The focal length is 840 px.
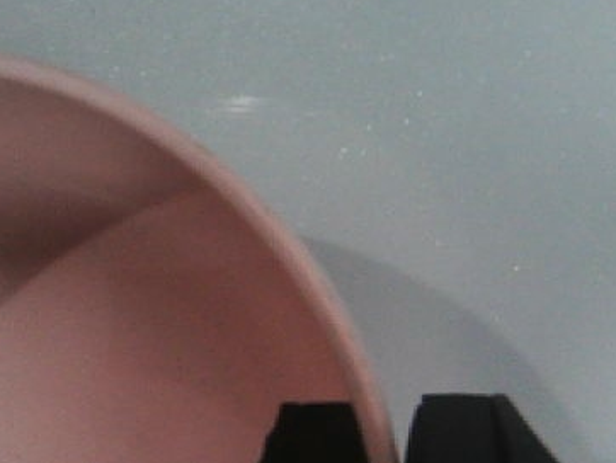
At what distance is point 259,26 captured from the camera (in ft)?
0.55

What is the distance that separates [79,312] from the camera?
161 millimetres

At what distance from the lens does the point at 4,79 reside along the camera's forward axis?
129 millimetres

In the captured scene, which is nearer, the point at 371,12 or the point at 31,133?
the point at 31,133

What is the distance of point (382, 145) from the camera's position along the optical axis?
16.3 centimetres

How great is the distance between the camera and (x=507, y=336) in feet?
0.53

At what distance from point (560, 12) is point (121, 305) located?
0.321 ft

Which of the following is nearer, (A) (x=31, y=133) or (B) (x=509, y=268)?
(A) (x=31, y=133)

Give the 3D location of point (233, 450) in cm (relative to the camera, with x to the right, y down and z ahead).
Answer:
(-1.3, 4.0, 15.6)

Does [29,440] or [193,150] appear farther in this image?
[29,440]

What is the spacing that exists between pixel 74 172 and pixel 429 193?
0.213 feet

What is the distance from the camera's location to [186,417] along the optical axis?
0.522 feet

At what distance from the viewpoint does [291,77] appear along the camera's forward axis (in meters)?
0.17

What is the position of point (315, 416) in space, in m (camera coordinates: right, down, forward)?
(0.001, 0.024, 0.107)

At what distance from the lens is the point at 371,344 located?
0.548 ft

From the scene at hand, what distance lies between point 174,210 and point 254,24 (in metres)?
0.04

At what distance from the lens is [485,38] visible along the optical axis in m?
0.16

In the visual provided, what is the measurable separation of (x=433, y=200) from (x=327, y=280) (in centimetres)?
2.6

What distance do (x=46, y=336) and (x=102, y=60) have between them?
0.186 feet

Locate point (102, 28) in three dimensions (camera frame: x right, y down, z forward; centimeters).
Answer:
(-4.1, -4.1, 17.6)
